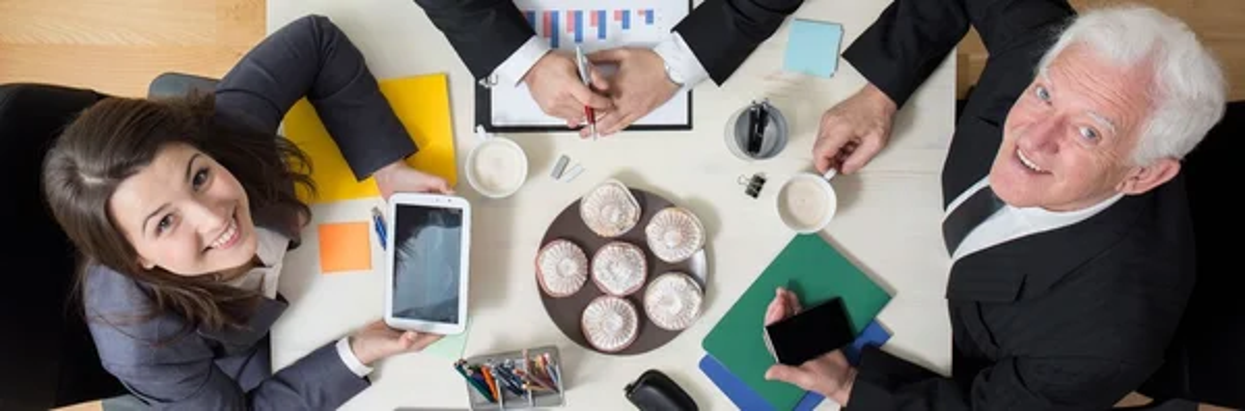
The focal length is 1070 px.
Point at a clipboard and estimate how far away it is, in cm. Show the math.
Position in the image: (555, 127)
Opposite edges: (476, 115), (689, 123)
Apparent size = √((689 − 476)² + (123 − 115)²) = 213 px
True size ≈ 31.4 cm
Depth = focal length × true size / apparent size = 1070 × 31.4 / 213 = 157.7 cm
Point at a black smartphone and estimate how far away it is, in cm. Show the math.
Position in the image: (810, 333)
Opposite edges: (768, 347), (849, 318)
Apparent size = √((849 − 768)² + (347 − 318)²) = 86 px
True size ≈ 12.2 cm
Depth = focal length × true size / apparent size = 1070 × 12.2 / 86 = 151.8 cm
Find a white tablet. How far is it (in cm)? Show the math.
Position in the image: (426, 262)
Opposite edges: (426, 331), (428, 196)
Apparent size = √((428 − 426)² + (331 − 196)²) = 135 px
True size ≈ 19.2 cm
Depth = focal length × true size / apparent size = 1070 × 19.2 / 135 = 152.2 cm
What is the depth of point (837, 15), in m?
1.56
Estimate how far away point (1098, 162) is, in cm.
135.2
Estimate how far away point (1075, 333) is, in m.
1.41
